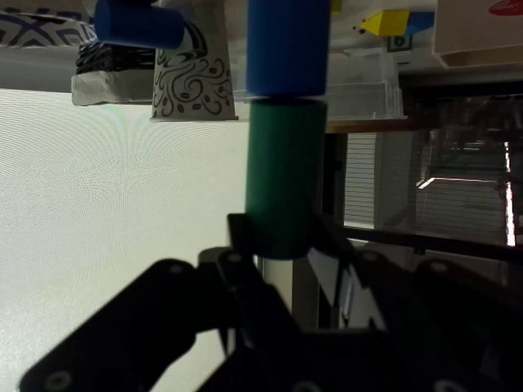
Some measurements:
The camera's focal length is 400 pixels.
Question: Is the green cylindrical block at (287, 120) less than 4.6 cm wide? Return JSON.
Answer: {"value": true}

Question: To get to the green cylindrical block at (287, 120), what vertical direction in the photo does the blue block at (290, 22) need to move in? Return JSON.
Answer: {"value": "down"}

